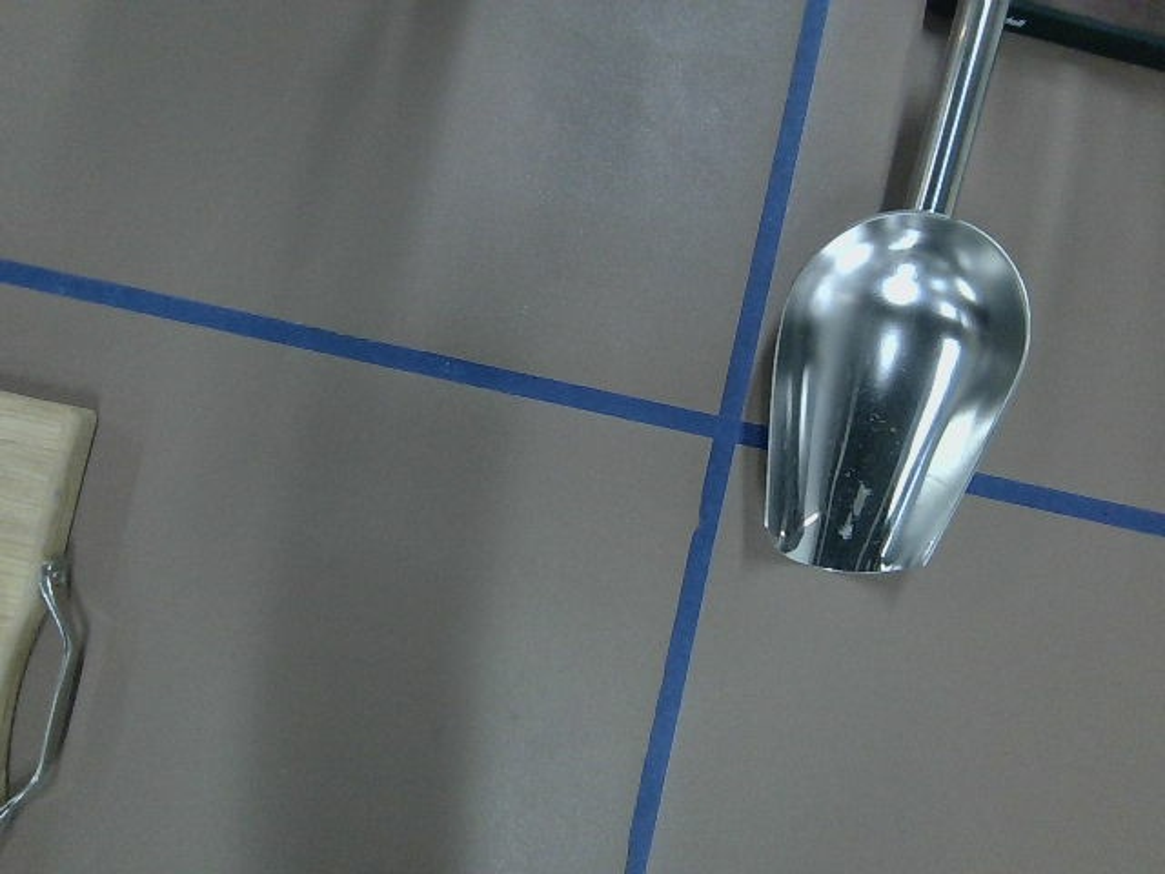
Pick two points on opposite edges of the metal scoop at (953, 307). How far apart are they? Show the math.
Actual size ~ 8.6 cm
Endpoints: (828, 244), (1029, 346)
Size in the image = sqrt((1029 - 828)**2 + (346 - 244)**2) = 225 px
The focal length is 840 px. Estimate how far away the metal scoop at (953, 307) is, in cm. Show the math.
Depth = focal length * actual size / size in the image = 840 * 8.6 / 225 = 32.1 cm
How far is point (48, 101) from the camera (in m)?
0.36
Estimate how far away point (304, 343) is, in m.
0.35
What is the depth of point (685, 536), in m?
0.36
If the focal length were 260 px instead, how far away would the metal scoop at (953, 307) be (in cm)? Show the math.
Depth = focal length * actual size / size in the image = 260 * 8.6 / 225 = 9.9 cm
